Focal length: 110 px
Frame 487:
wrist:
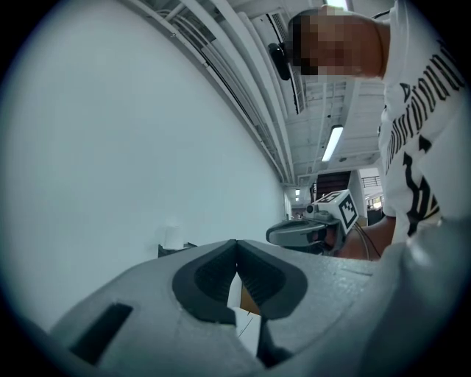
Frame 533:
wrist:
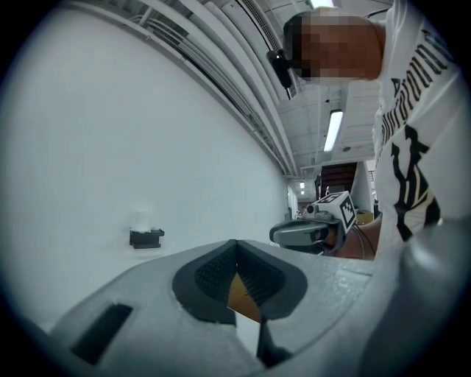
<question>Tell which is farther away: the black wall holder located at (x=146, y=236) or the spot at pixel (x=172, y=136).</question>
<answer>The spot at pixel (x=172, y=136)</answer>
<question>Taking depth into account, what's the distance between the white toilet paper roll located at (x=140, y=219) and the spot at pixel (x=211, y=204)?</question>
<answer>0.55 m</answer>
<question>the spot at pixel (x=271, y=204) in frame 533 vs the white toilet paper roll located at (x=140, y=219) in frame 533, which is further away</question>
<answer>The spot at pixel (x=271, y=204) in frame 533</answer>
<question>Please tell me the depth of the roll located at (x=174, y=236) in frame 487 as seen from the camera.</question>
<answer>0.48 m</answer>
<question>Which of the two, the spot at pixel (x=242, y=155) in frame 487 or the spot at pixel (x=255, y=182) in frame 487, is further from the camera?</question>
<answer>The spot at pixel (x=255, y=182) in frame 487</answer>
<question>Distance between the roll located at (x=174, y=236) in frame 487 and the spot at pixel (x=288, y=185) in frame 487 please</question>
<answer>4.23 m</answer>
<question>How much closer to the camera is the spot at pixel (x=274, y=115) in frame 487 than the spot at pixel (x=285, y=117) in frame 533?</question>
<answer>0.38 m</answer>
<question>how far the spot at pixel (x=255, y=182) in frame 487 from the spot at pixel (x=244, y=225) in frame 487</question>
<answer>0.65 m</answer>
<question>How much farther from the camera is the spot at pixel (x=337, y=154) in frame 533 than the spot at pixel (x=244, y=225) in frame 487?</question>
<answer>1.19 m</answer>
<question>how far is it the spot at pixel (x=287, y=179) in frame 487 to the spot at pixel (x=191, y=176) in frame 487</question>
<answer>3.51 m</answer>
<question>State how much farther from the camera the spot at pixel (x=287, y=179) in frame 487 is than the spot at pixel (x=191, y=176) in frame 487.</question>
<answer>2.88 m</answer>
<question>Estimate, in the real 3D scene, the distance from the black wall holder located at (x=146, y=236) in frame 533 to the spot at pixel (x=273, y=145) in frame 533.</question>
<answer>2.40 m</answer>
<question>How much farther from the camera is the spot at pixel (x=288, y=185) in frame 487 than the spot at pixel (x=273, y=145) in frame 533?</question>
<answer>1.85 m</answer>
